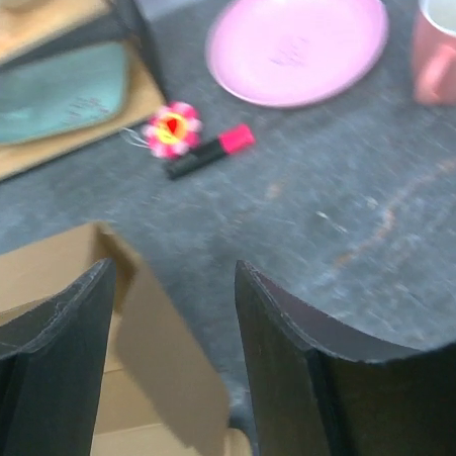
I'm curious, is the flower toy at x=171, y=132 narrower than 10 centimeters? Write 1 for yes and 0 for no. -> 1
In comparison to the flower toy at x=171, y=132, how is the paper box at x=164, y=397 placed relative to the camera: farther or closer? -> closer
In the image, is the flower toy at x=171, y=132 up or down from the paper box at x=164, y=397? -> up
